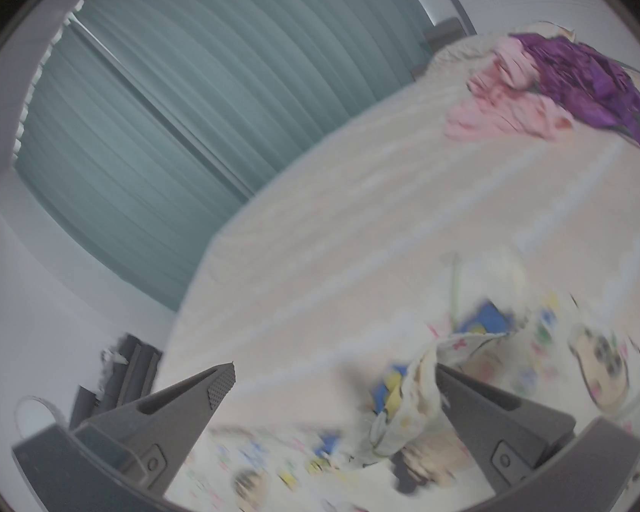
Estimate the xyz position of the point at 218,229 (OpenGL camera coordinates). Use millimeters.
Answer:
(-805, 218, -1460)

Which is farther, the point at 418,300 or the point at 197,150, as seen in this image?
the point at 197,150

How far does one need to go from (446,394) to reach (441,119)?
458mm

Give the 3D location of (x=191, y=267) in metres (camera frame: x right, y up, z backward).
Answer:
(-1.196, -0.095, -1.641)

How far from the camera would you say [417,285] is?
0.16 m

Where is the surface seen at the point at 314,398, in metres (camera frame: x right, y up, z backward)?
(-0.005, -0.125, -0.148)

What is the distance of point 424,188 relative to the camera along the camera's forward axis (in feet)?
0.74

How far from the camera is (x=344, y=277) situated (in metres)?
0.22

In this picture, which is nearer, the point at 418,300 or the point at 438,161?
the point at 418,300

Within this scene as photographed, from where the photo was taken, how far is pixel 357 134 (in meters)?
0.57

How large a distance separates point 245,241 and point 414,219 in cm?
50.3

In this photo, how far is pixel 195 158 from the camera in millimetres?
1107

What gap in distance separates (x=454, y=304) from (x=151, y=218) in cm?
188.7

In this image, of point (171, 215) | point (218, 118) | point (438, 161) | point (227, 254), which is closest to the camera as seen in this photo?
point (438, 161)

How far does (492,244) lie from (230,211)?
152.5cm

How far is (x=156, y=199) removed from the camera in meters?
1.20

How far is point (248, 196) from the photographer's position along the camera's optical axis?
1315mm

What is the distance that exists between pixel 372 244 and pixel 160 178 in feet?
5.22

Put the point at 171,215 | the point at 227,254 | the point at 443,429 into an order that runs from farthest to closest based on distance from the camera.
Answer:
the point at 171,215 > the point at 227,254 > the point at 443,429

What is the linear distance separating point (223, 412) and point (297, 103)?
1391 mm

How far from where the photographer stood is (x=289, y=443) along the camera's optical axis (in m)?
0.13

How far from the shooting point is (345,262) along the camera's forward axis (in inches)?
9.23

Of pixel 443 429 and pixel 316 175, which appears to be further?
pixel 316 175
